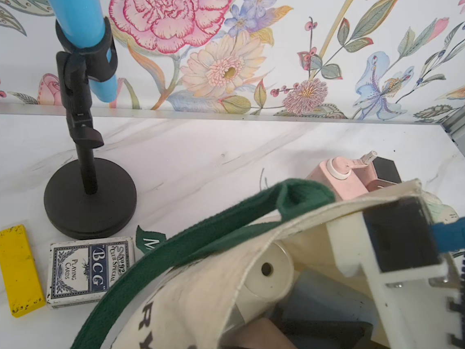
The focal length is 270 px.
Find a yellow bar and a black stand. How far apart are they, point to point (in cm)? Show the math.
Yellow bar: at (18, 268), depth ≈ 29.2 cm
Black stand: at (90, 205), depth ≈ 33.8 cm
Difference across the image ≈ 8.6 cm
Depth difference = 33.8 − 29.2 = 4.6 cm
Straight-line distance = √(difference across the image² + depth difference²) = √(8.6² + 4.6²) = 9.8 cm
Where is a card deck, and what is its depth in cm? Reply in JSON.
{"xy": [90, 271], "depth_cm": 30.2}
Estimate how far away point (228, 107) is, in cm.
51.2
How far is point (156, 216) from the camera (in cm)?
37.0
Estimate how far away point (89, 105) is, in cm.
23.1
